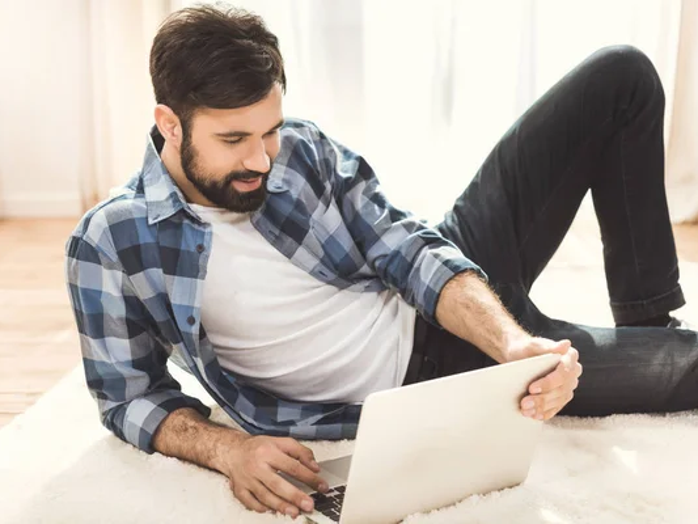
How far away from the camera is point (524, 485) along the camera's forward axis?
142 cm

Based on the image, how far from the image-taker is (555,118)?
1.68 metres

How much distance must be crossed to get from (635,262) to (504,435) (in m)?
0.52

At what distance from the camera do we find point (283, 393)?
1.54 meters

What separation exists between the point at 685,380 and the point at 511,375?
516 mm

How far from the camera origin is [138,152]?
356 centimetres

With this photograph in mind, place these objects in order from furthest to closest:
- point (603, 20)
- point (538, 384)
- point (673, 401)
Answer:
point (603, 20) > point (673, 401) > point (538, 384)

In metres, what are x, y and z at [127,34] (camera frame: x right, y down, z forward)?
(-0.74, -0.76, 3.50)

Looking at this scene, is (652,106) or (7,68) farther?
(7,68)

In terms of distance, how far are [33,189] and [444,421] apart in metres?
2.81

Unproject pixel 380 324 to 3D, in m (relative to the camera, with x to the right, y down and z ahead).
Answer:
(0.05, 0.09, 1.55)

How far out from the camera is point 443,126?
11.5 feet

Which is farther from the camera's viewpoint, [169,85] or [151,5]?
[151,5]

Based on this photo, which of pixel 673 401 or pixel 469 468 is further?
pixel 673 401

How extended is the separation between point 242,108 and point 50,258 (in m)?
1.80

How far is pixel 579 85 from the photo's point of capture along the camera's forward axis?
167cm

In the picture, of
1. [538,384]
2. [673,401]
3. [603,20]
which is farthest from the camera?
[603,20]

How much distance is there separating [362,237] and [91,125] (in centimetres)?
226

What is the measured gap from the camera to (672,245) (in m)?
1.71

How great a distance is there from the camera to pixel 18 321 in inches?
94.8

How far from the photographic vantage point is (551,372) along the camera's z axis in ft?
4.04

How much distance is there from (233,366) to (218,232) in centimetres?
20

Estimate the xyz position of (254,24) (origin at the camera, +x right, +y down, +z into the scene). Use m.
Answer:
(-0.13, -0.32, 1.42)
